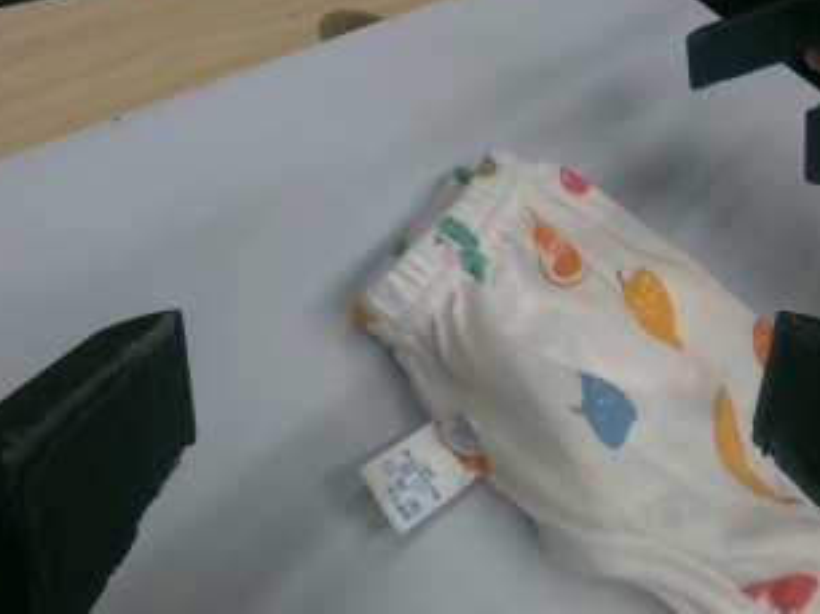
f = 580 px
### If an object sitting exactly at the photo's centre swapped places with the garment at pixel (577, 344), which way would the garment at pixel (577, 344) move, left or right?
left

### If you read the photo like a line of Hebrew text, does the garment at pixel (577, 344) come after or before the middle?
before

